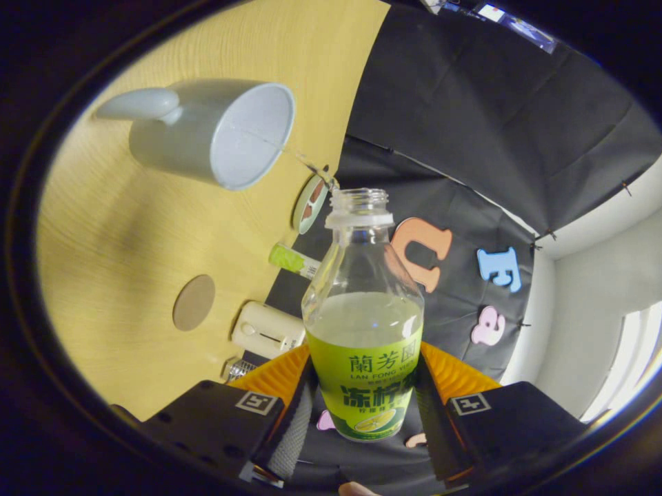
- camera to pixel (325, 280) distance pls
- Roughly 10.4 cm
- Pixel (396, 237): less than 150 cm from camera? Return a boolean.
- True
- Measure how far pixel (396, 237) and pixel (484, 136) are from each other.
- Roughly 67.1 cm
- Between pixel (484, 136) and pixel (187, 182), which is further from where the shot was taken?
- Pixel (484, 136)
